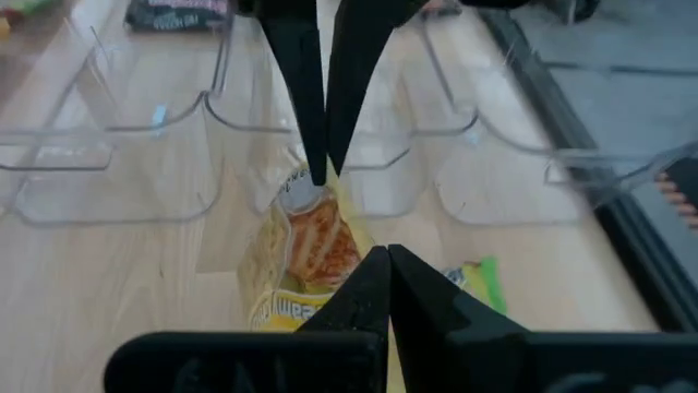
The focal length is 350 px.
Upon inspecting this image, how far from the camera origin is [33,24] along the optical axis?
14.83 inches

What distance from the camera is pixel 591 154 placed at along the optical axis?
0.340 metres

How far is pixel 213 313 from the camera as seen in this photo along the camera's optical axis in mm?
232

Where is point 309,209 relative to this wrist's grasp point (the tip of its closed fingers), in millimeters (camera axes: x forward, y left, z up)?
(23, 26, 14)

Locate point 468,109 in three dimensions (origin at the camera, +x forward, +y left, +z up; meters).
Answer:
(0.393, -0.131, 0.097)

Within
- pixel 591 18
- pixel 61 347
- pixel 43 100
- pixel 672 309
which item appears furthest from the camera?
pixel 591 18

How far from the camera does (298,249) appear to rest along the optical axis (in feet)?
0.417

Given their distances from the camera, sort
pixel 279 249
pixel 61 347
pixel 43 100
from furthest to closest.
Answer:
pixel 43 100, pixel 61 347, pixel 279 249

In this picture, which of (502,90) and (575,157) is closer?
(575,157)

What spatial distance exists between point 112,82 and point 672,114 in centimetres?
256.3

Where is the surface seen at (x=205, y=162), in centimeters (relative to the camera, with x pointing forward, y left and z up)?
(30.6, 12.8, 3.0)

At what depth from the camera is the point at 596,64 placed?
2.145 meters

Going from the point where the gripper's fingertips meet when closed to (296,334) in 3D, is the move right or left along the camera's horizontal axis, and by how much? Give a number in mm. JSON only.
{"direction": "left", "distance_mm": 16}

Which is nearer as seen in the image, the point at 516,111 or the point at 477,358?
the point at 477,358

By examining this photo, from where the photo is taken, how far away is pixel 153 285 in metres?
0.238

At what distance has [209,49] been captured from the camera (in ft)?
1.320

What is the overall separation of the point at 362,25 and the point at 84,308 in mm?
244

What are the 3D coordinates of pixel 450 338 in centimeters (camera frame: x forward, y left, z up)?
(5.5, -1.6, -2.3)

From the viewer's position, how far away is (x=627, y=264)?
28.8 centimetres

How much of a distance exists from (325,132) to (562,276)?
247mm

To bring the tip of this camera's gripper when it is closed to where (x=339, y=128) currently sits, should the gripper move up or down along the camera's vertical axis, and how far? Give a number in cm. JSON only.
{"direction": "up", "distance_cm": 4.4}

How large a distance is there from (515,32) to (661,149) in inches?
71.66

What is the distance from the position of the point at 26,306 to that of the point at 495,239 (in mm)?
337

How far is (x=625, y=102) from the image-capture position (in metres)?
1.935

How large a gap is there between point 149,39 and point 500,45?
0.443 m

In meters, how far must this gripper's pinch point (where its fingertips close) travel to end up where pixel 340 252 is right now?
0.019
